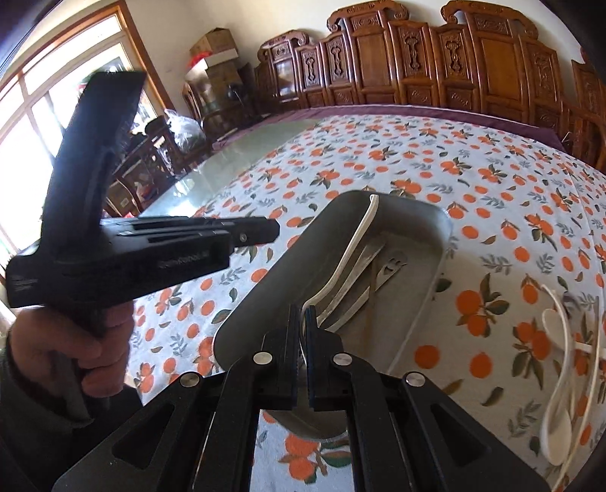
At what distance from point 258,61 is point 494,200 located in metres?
1.987

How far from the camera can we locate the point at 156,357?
9.08 inches

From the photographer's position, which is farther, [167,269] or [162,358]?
[162,358]

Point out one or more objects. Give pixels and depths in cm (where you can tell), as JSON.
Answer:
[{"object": "white spoon", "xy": [353, 243], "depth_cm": 18.7}, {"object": "loose spoons", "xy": [556, 438]}, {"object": "tablecloth", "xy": [492, 189], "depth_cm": 24.0}, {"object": "metal tray", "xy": [278, 293], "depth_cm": 20.4}]

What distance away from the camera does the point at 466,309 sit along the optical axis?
0.163 m

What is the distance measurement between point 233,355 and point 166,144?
1551 millimetres

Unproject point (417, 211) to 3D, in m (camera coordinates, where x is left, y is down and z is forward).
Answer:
(-0.110, -0.042, 0.200)

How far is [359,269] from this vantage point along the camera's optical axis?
0.716ft

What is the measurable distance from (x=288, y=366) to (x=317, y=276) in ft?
0.545

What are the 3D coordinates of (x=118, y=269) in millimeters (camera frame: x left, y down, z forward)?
(66, 5, 65)

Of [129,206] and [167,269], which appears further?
[129,206]

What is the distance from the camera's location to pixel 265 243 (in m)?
0.168

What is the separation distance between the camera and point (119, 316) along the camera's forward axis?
9.8 centimetres

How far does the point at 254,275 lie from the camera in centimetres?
27.4

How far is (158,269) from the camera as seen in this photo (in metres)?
0.080

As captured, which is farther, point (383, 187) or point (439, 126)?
point (439, 126)

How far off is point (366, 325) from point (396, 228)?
0.358 feet

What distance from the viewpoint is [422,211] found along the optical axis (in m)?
0.196
